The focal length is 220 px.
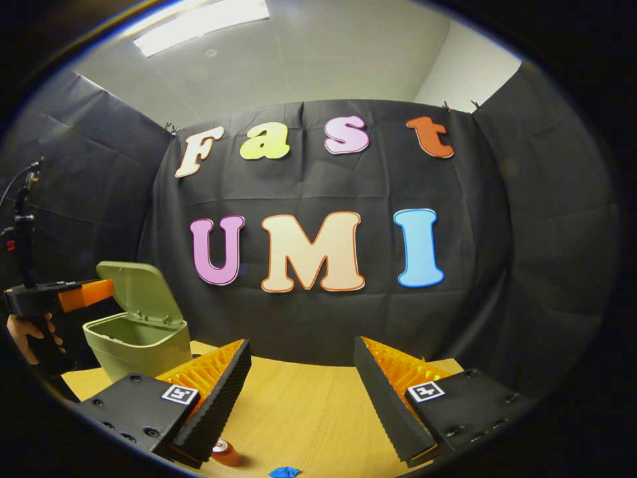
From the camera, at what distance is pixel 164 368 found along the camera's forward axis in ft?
0.760

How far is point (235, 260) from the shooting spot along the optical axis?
2.389ft

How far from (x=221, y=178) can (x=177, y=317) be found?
677 millimetres

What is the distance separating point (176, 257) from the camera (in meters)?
0.773

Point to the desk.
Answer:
(304,411)

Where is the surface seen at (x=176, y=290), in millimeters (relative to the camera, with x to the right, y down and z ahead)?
(-616, 253, 750)

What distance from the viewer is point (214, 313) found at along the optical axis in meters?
0.710

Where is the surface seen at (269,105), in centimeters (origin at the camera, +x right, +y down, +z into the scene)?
(-25.0, -81.7, 90.7)

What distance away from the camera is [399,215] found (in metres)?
0.688

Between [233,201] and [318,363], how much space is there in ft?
2.526

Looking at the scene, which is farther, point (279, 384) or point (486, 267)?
point (486, 267)

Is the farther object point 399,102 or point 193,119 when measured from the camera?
point 193,119

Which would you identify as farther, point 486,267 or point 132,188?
point 132,188

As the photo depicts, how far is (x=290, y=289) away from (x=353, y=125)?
82.3 cm

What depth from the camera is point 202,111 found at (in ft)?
6.255

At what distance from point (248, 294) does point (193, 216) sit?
17.98 inches

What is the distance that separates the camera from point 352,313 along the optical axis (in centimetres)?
64.5

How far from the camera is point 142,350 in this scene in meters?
0.200
